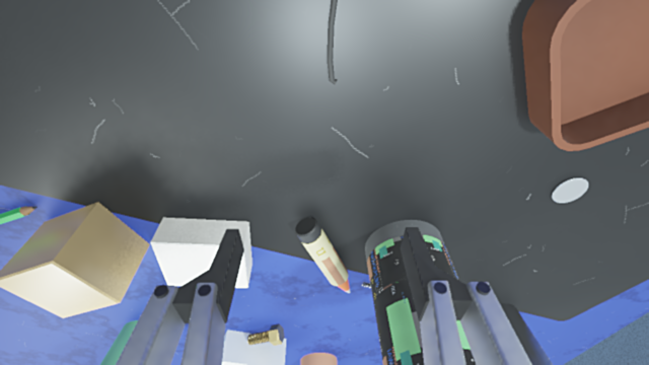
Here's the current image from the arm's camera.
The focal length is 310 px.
(1) So is the surface at [474, 14] left of the fingers, or right of them?
Solution: right
(2) The box at [196, 247] closer than 0.071m to the fingertips? True or false?
Solution: false
(3) how far do I still have to push forward to be even with the cube at [76, 262]
(in meters)
Solution: 0.03
(4) Looking at the image, does the bolt at [268, 336] sit to the right of the end effector? True or false?
Solution: false
(5) Along the tool's pointing axis, how far past the tip is the bolt at [268, 336] (meters)?
Solution: 0.06
(6) hey which is nearer the gripper tips, the block at [250, 353] or the marker at [322, 251]?
Solution: marker
(7) Which side of the fingers is the coin on, and how far over (meters)? Count right as positive.
Solution: 0.18
(8) Would the gripper have to move left or right to meet the cube at [76, 262]?
Solution: left
